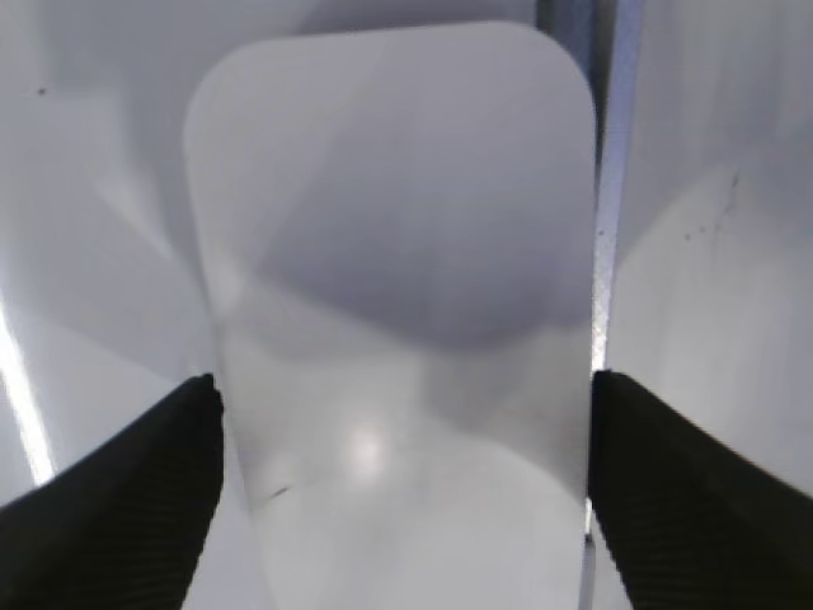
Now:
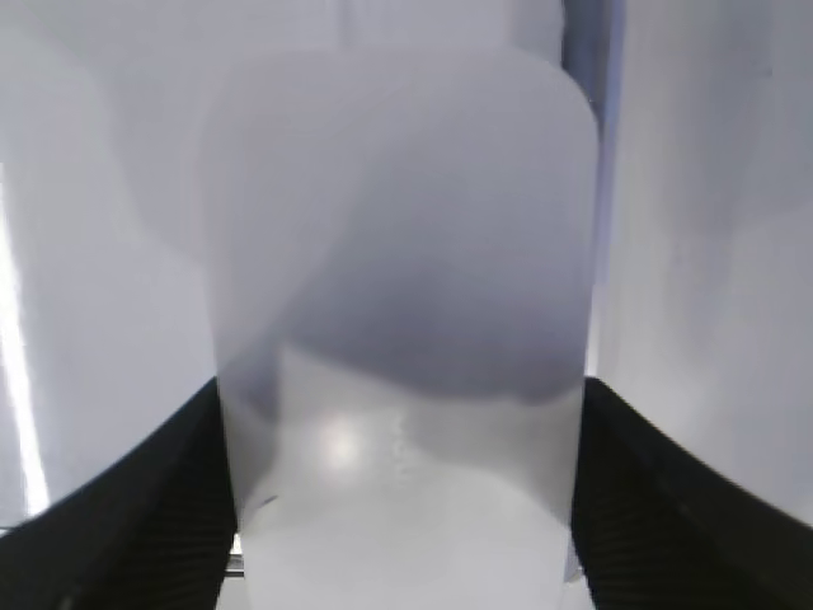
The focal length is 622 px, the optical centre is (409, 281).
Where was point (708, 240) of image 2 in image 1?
[794, 164]
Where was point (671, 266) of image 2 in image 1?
[734, 207]
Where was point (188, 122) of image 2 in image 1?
out of view
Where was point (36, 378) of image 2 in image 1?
out of view
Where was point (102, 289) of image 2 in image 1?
out of view
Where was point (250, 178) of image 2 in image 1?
out of view
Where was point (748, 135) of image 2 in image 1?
out of view
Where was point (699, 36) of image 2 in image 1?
out of view
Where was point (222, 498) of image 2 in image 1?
on the gripper
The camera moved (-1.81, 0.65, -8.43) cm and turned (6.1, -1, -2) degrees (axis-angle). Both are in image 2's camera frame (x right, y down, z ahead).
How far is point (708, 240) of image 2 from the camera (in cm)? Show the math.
Match in image 1: (794, 164)
Lens distortion: small
Without the rotation = (794, 164) rotated by (-6.1, 1, 2) degrees = (807, 244)
Shift in x = 807 − 708 = 99 px
Pixels from centre = 807 − 409 = 398 px
Depth = (focal length × move right − pixels from centre × move ahead) / shift = (622 × (-1.81) − 398 × (-8.43)) / 99 = (-1125.82 − (-3355.14)) / 99 = 2229.32 / 99 = 22.5 cm
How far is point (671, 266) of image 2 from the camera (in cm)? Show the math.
Match in image 1: (734, 207)
Lens distortion: small
Without the rotation = (734, 207) rotated by (-6.1, 1, 2) degrees = (747, 285)
Shift in x = 747 − 671 = 76 px
Pixels from centre = 747 − 409 = 338 px
Depth = (focal length × move right − pixels from centre × move ahead) / shift = (622 × (-1.81) − 338 × (-8.43)) / 76 = (-1125.82 − (-2849.34)) / 76 = 1723.52 / 76 = 22.7 cm
